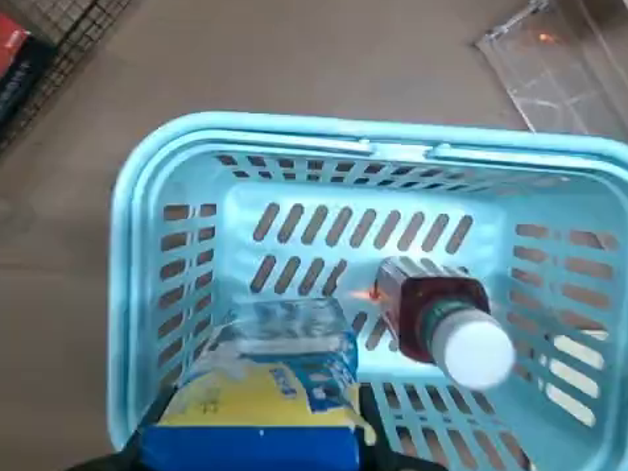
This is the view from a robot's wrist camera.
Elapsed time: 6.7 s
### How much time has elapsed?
The elapsed time is 6.7 s.

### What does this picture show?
A gripper holds a blue, yellow and clear item over a plastic basket that has a bottle of dark reddish liquid inside.

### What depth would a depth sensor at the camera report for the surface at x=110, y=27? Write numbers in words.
eighteen inches

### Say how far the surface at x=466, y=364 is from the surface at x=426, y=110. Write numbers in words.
ten inches

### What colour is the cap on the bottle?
The bottle's cap is white.

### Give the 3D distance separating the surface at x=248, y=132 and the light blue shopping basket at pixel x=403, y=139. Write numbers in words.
three inches

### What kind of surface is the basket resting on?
It is resting on a plain brown surface.

